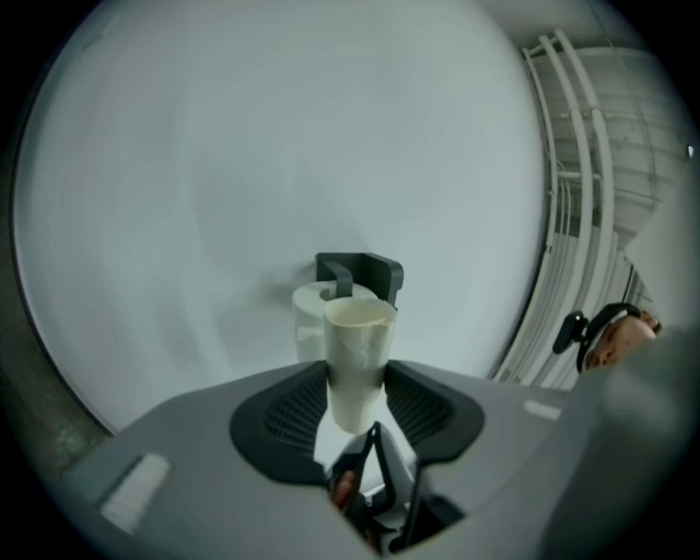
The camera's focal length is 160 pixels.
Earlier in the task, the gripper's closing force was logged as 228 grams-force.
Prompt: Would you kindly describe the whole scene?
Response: A gripper with dark, ridged jaws holds a pale cylindrical object in front of a large, plain white surface. Behind it are another white, rounded object and a dark bracket-like fixture. On the right, part of a person's head can be seen wearing something dark, with pale pipes running along the wall behind.

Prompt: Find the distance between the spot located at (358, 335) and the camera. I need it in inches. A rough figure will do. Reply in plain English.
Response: Roughly 4 in.

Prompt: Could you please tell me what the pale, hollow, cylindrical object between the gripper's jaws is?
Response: A pale tube or cup

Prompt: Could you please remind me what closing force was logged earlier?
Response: 228 grams-force

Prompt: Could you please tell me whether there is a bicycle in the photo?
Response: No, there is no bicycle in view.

